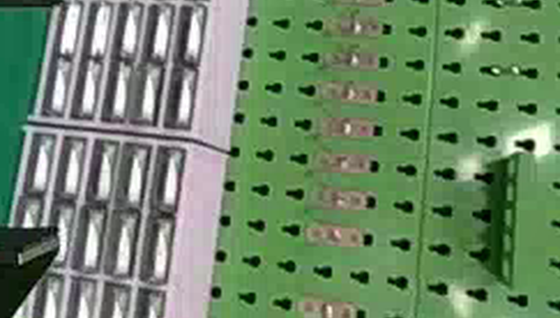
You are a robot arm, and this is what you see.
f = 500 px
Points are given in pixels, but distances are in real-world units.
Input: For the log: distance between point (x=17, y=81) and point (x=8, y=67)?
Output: 2.4 centimetres
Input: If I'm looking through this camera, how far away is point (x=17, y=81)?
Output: 58.8 centimetres
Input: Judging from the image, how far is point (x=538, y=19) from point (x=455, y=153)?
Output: 21.9 centimetres
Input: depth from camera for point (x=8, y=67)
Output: 56.8 centimetres
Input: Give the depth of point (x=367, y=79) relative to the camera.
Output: 70.1 centimetres
